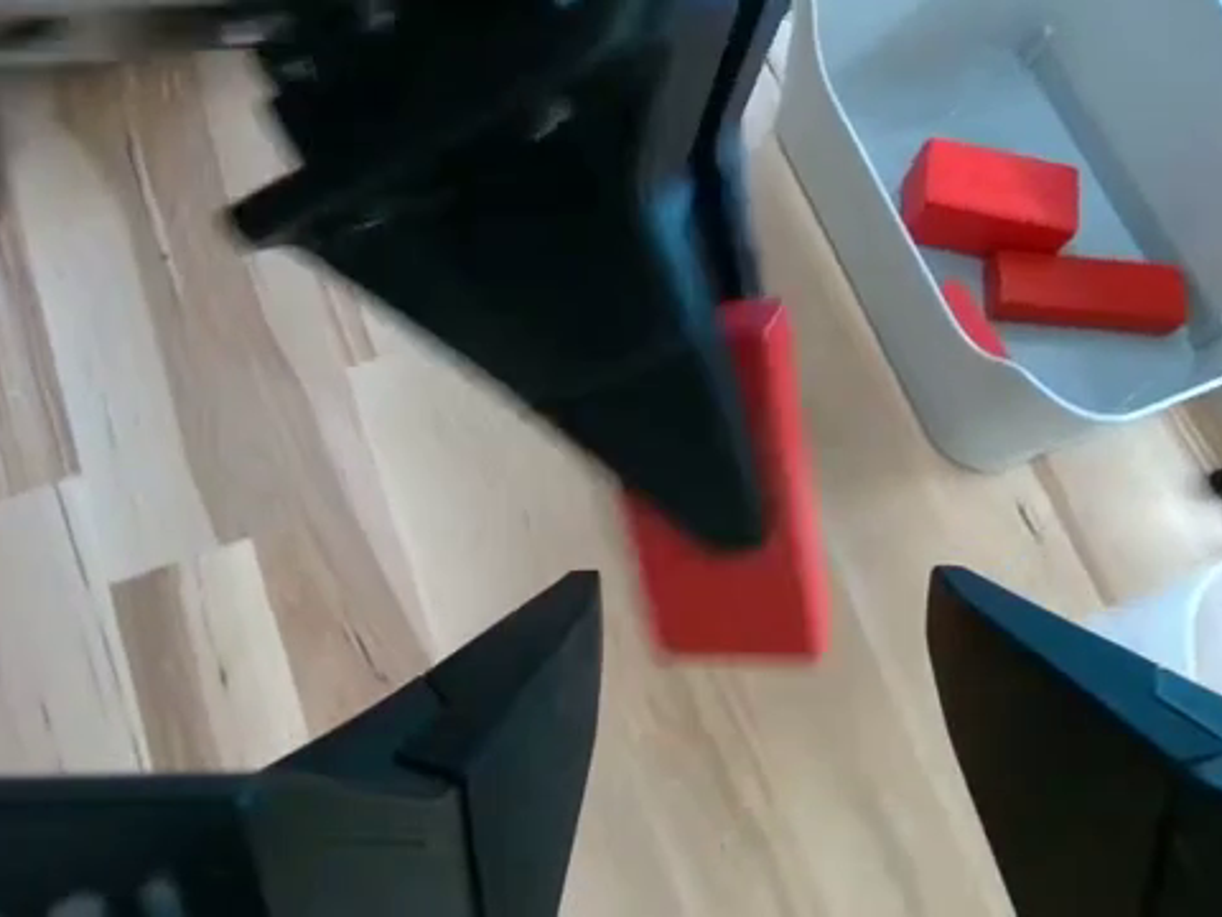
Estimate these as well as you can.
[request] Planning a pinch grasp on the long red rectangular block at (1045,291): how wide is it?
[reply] Maybe 2.6 cm.
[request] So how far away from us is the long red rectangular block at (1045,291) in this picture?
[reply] Roughly 31.7 cm.
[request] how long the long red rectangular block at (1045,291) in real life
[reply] That's around 7.9 cm.
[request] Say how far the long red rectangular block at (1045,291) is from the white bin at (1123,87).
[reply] About 9.2 cm, straight-line.
